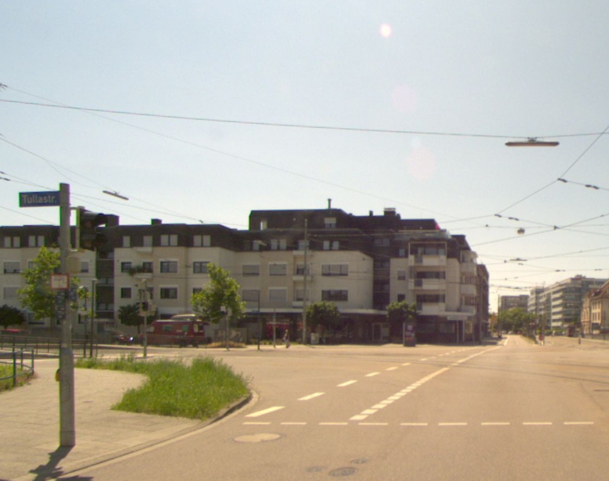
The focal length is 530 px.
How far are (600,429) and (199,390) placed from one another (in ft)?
27.9

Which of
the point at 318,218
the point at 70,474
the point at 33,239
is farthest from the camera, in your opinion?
the point at 33,239

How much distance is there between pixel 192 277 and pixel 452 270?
28.3 metres

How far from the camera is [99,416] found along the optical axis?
10758 mm

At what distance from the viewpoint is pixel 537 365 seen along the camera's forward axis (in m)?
24.0

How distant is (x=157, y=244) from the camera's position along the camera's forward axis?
216 feet

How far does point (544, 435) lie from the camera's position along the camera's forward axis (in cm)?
759

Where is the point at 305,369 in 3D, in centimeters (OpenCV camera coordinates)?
(9, 544, 2302)

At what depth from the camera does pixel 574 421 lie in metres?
8.83

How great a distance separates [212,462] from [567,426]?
19.3 feet

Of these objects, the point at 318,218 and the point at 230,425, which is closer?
the point at 230,425

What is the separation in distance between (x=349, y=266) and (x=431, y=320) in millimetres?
12090

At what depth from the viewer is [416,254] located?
62.8 meters

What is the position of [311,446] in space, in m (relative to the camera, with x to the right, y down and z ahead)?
(0.10, 3.09, 7.99)

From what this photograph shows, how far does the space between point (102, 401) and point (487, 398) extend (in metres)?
8.74

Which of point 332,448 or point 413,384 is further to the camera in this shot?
point 413,384

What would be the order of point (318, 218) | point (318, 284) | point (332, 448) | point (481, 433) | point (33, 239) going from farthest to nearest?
1. point (33, 239)
2. point (318, 218)
3. point (318, 284)
4. point (481, 433)
5. point (332, 448)

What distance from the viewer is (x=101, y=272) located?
66100 millimetres

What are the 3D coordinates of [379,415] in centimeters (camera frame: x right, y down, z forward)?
(146, 349, 1036)

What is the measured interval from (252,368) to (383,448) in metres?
16.9

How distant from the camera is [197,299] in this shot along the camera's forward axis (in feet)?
168

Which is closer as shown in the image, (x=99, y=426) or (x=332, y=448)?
(x=332, y=448)

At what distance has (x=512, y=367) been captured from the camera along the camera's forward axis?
22951mm
